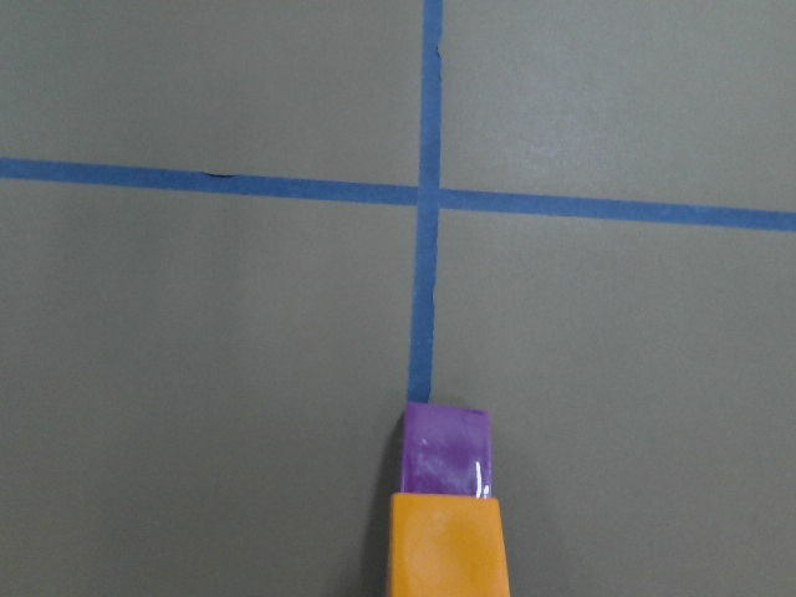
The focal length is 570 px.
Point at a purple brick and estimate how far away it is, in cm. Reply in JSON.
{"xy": [445, 438], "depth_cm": 21.0}
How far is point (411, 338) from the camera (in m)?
0.243
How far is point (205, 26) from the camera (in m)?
0.287
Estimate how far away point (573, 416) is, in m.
0.236
